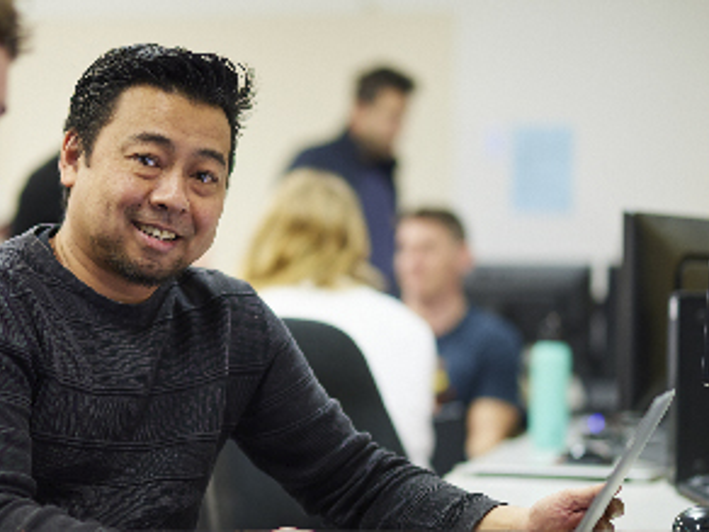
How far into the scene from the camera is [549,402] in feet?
7.22

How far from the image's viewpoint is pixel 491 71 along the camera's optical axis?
16.2ft

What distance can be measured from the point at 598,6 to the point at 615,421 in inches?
98.3

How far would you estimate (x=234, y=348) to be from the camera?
1.11m

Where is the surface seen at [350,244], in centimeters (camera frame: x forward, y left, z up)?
(211, 1, 4)

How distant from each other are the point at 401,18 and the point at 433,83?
341 millimetres

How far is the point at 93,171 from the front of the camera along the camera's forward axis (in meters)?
1.03

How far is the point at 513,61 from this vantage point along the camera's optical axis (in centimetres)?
493

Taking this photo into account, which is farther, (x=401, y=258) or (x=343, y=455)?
(x=401, y=258)

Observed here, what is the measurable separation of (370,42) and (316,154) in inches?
49.3

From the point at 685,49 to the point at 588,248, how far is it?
38.2 inches

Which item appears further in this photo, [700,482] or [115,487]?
[700,482]

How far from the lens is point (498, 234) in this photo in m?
4.97

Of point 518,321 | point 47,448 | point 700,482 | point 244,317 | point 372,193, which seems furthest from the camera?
point 372,193

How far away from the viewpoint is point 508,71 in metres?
4.94

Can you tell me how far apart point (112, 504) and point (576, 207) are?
4.15m

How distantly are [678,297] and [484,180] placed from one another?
11.0 feet

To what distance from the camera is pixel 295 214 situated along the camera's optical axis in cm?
214

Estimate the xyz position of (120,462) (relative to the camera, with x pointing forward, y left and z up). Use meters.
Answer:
(1.00, 0.23, -0.19)

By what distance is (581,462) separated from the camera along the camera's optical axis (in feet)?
6.35

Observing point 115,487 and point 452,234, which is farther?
point 452,234

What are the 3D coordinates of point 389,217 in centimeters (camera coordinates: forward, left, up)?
(402, -13, 18)

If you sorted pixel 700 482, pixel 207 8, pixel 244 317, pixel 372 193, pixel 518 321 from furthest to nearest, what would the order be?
1. pixel 207 8
2. pixel 372 193
3. pixel 518 321
4. pixel 700 482
5. pixel 244 317
